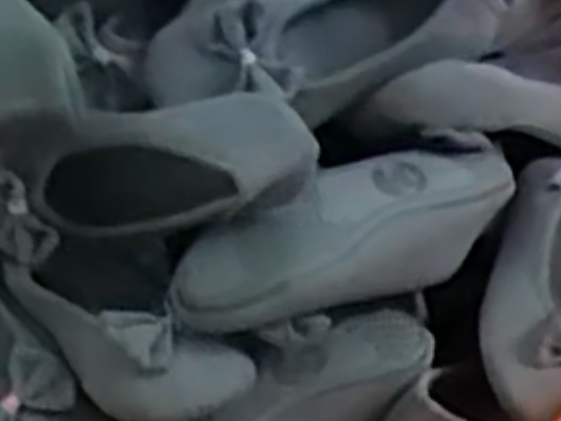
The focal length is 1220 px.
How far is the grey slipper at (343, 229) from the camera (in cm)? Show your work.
Edges: (173, 275), (513, 194)
True span parallel to the image plane ≈ 23.0 cm
Span in pixels = √((513 - 173)² + (275 - 194)²) = 350 px
Distance = focal length · true span / span in pixels = 1220 · 23.0 / 350 = 80.2 cm
